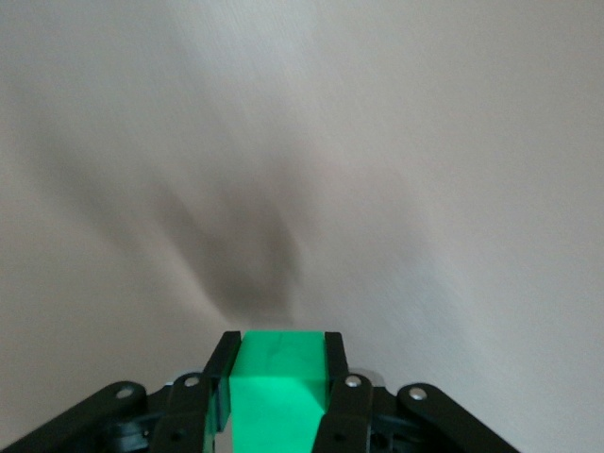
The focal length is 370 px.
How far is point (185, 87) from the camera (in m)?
0.16
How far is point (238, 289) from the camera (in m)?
0.19
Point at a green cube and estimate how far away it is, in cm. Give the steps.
Position in the image: (277, 379)
Edge pixels: (230, 392), (326, 392)
Size in pixels = 326 - 230 = 96 px
Actual size ≈ 3.2 cm
Distance from the camera = focal length × actual size / size in pixels = 370 × 3.2 / 96 = 12.3 cm
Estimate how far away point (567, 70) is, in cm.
16.1
